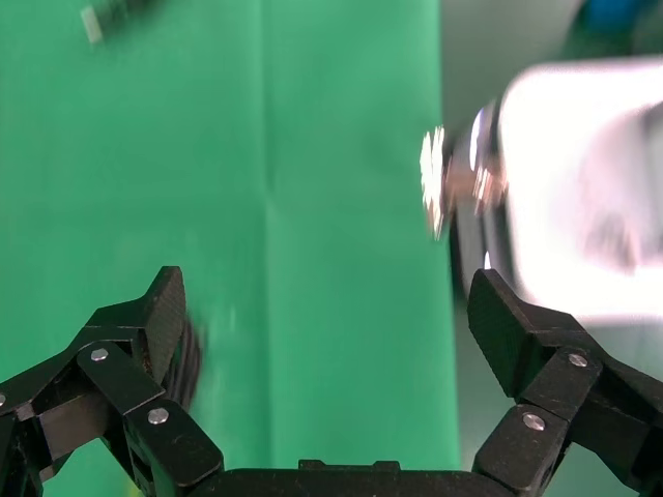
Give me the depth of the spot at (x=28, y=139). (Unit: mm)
337 mm

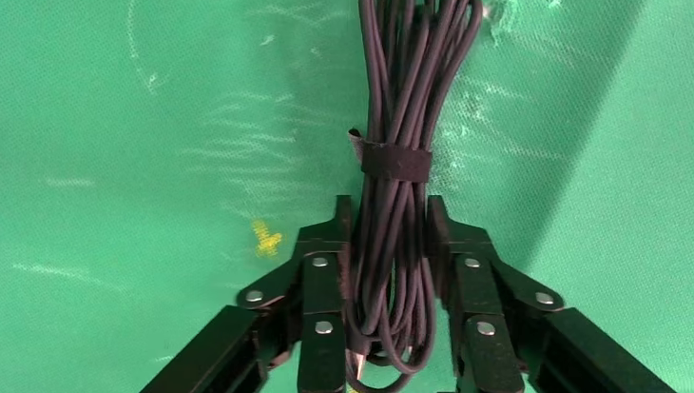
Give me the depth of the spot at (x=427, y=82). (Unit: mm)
132 mm

